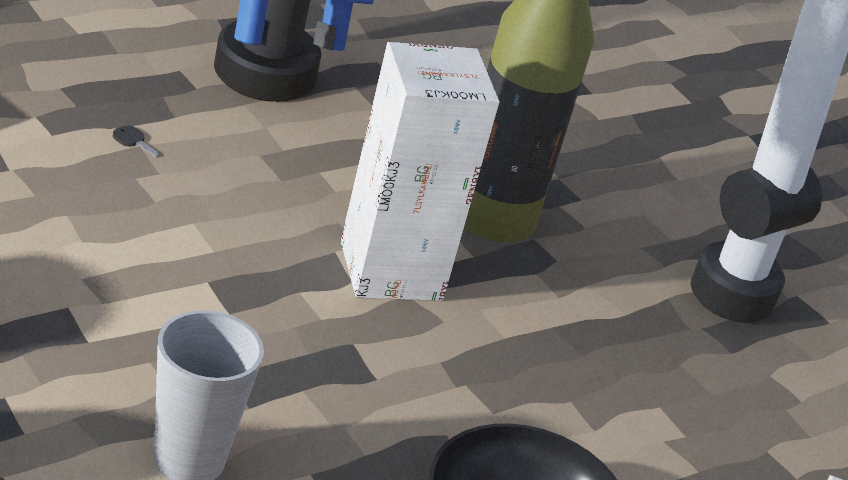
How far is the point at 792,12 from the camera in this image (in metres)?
1.994

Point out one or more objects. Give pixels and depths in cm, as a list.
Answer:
- cup (201,402): 118.8 cm
- box (417,170): 137.5 cm

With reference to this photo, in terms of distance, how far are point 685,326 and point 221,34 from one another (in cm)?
48.9

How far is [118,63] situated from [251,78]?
12.1 cm

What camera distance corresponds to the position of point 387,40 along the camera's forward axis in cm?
176.5

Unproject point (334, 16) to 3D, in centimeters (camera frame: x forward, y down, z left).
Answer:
(121.1, -14.7, 5.9)

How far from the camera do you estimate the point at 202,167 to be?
1537 mm

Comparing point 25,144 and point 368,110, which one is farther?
point 368,110

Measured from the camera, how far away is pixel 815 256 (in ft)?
5.337

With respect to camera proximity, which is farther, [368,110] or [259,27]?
[368,110]

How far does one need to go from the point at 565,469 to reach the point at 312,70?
499 millimetres

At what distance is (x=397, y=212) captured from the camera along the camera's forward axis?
54.98 inches

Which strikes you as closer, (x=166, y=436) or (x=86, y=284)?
(x=166, y=436)

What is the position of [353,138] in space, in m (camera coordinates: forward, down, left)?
(1.619, -0.089, 0.062)

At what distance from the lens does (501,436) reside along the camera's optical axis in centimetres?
130.3

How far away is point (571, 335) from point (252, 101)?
37.4cm

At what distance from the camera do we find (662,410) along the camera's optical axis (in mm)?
1413

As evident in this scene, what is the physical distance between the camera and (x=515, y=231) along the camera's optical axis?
154.0 cm
